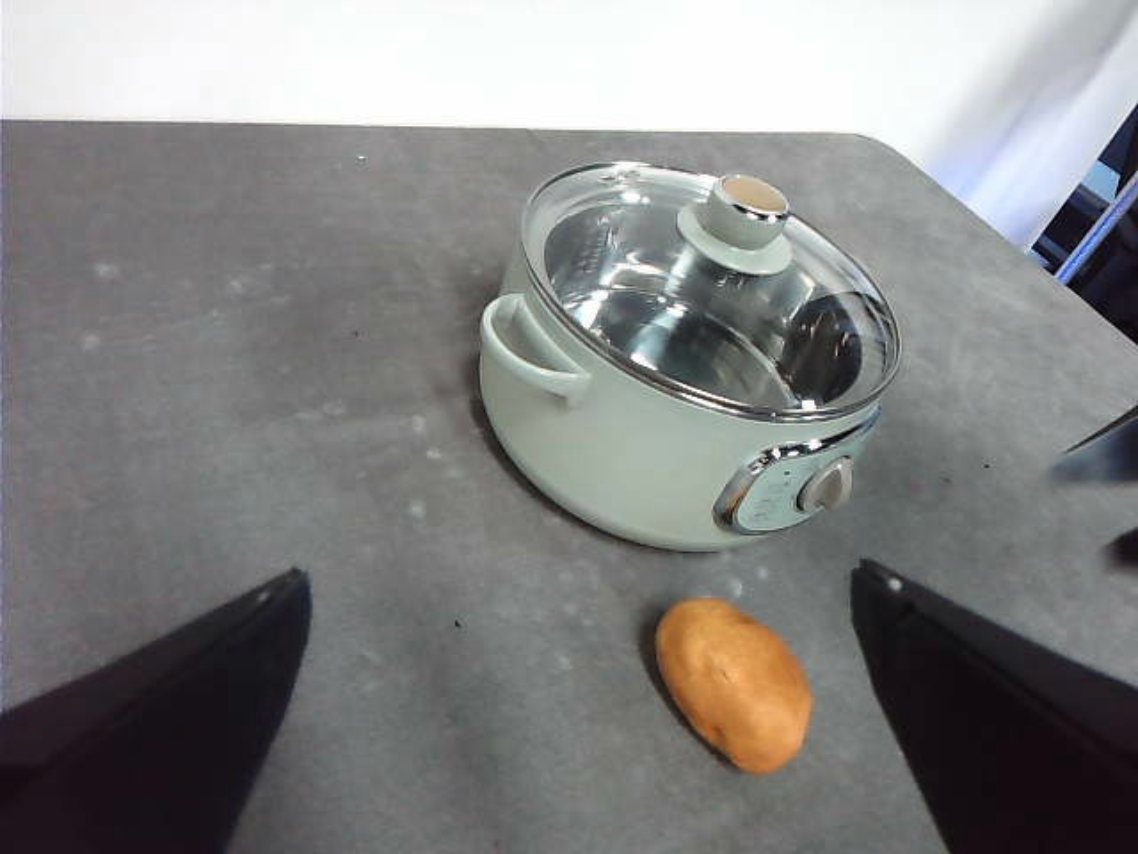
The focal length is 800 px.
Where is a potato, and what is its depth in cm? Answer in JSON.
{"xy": [731, 680], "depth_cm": 39.6}
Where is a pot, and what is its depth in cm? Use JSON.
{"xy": [605, 447], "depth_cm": 43.8}
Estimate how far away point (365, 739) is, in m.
0.382
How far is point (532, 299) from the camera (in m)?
0.437
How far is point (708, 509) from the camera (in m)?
0.448
